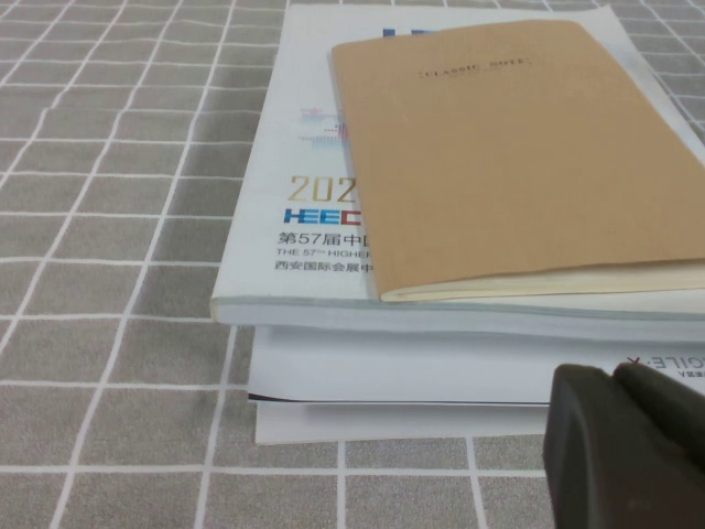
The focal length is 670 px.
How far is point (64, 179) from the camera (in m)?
0.38
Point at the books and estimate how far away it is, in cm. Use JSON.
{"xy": [442, 209], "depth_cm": 27.5}
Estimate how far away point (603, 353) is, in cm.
25.6
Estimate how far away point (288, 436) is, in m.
0.25
